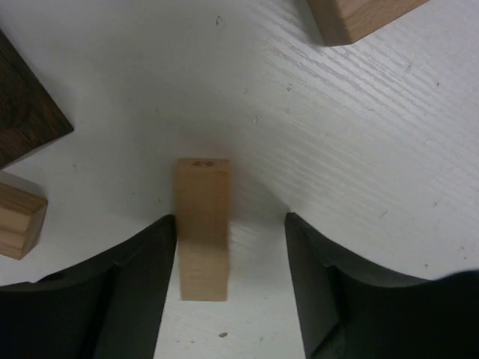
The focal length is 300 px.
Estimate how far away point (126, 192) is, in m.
0.146
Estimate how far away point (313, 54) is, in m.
0.120
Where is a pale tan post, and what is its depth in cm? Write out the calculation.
Location: (202, 224)
Endpoints: (177, 229), (228, 229)
Size in pixels = 228 - 177 = 51 px
True size ≈ 2.4 cm
Distance from the camera = focal length · true size / size in pixels = 300 · 2.4 / 51 = 14.1 cm
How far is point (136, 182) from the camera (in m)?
0.143
